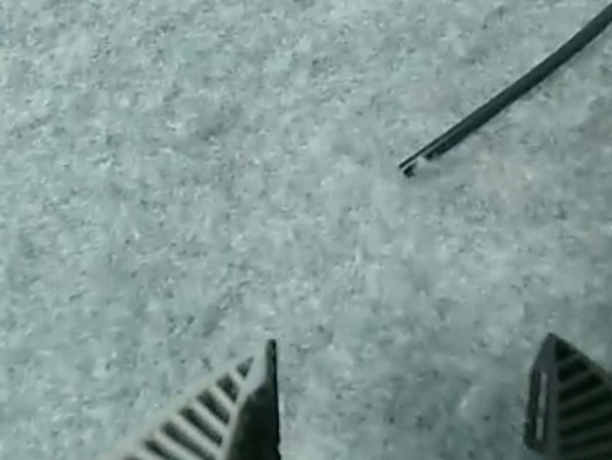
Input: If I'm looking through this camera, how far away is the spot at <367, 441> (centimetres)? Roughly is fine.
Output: 17 cm
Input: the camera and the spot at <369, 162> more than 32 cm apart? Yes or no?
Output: no
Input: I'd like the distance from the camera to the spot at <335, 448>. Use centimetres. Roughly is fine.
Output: 17 cm
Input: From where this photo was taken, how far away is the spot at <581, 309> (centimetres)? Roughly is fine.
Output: 17 cm
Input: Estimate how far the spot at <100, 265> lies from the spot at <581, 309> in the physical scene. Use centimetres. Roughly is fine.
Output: 12 cm
